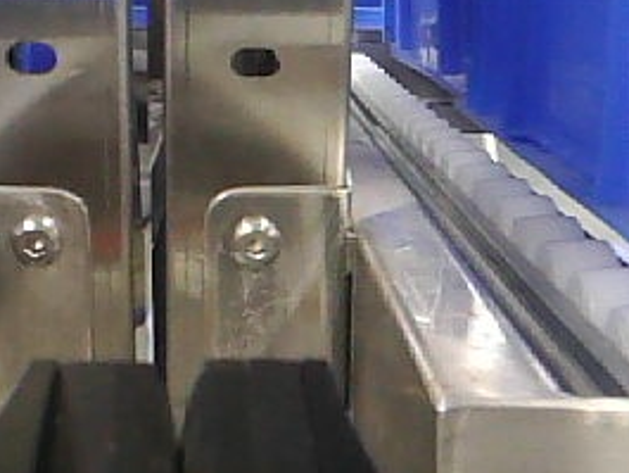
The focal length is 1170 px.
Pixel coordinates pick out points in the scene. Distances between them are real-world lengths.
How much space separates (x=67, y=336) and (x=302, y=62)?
91 mm

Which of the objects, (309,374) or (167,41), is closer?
(309,374)

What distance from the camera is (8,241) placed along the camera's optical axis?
0.968 ft

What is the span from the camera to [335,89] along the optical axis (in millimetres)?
282

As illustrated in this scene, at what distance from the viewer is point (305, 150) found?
29.6cm

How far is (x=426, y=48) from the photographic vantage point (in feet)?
2.490

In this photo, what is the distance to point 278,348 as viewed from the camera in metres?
0.299

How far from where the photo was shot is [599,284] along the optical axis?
383 mm

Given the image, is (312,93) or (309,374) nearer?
(309,374)

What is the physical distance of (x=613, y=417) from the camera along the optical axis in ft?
0.644

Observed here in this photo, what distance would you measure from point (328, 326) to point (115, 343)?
0.054m

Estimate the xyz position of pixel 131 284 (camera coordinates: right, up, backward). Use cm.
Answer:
(-4.6, -1.2, -30.0)

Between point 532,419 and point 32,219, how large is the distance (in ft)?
0.482

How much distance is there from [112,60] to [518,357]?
0.410 feet

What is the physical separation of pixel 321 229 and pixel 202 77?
49mm

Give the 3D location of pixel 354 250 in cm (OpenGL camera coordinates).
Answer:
(1.0, -0.3, -29.2)

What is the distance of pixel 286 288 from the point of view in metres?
0.303

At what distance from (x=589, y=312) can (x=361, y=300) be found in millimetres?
116

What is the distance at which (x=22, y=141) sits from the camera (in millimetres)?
287

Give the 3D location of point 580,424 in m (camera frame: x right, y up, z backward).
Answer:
(0.041, -0.029, -0.196)
